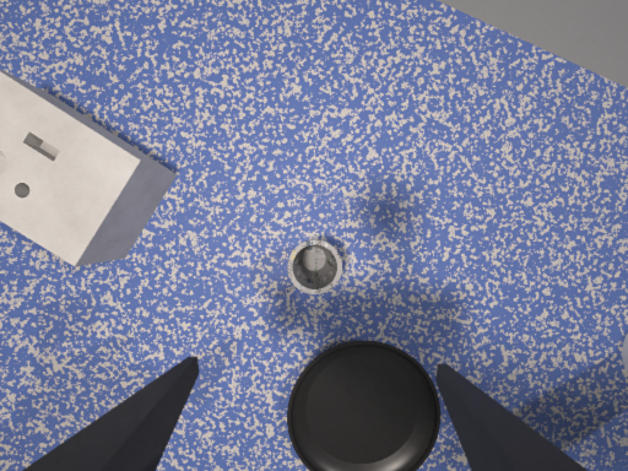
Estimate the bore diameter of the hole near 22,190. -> About 13 millimeters
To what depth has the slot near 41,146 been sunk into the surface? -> About 15 millimeters
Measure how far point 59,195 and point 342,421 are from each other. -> About 354 millimeters
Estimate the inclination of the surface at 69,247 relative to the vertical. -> About 90°
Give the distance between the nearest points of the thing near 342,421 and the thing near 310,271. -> About 73 millimeters
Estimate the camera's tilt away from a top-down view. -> About 2°
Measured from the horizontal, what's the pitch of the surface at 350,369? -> About 0°
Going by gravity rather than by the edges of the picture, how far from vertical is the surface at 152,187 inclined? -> About 0°
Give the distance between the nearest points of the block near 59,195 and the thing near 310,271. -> About 151 millimeters
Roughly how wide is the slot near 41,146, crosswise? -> About 11 millimeters
